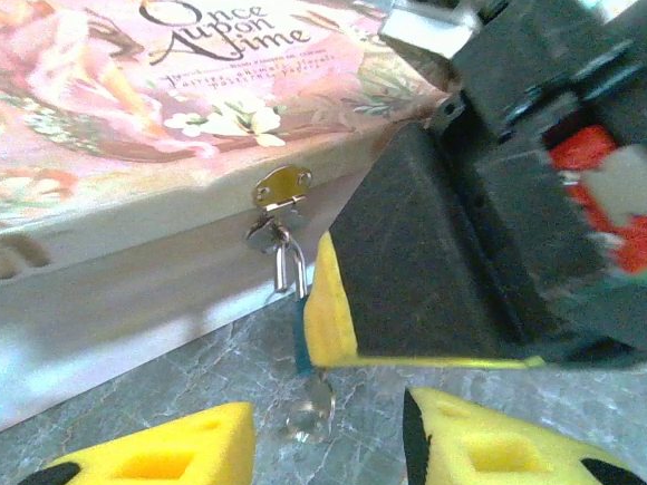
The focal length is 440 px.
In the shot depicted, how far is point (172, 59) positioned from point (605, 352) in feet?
0.52

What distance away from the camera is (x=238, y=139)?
0.431ft

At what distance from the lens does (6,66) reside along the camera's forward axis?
138 millimetres

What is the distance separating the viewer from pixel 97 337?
13.9cm

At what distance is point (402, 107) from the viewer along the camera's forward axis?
0.541ft

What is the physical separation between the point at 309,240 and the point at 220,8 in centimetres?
11.6

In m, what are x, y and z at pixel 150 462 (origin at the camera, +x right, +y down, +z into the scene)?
(-0.029, 0.036, 0.071)

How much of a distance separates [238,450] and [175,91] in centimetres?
11.4

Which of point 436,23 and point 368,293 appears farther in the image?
point 436,23

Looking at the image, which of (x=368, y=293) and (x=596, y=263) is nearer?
(x=596, y=263)

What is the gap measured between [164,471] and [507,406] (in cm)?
15.7

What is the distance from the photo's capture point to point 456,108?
96 millimetres

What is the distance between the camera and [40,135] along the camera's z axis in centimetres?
11.7

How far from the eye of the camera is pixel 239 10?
20.1cm

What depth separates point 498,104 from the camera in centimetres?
6.2

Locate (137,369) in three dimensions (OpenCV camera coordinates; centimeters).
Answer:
(-7.2, 4.9, 16.7)

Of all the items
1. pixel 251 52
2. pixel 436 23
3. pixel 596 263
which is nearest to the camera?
pixel 596 263

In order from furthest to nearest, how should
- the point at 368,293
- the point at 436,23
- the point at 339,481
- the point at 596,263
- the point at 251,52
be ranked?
the point at 251,52, the point at 339,481, the point at 436,23, the point at 368,293, the point at 596,263

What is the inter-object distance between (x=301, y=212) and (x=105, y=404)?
9.9 centimetres

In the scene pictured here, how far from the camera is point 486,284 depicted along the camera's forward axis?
3.10 inches

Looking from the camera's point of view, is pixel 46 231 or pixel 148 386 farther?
pixel 148 386

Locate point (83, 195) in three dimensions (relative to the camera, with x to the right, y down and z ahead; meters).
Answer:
(-0.057, -0.011, 0.104)

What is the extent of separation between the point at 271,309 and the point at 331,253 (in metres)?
0.10
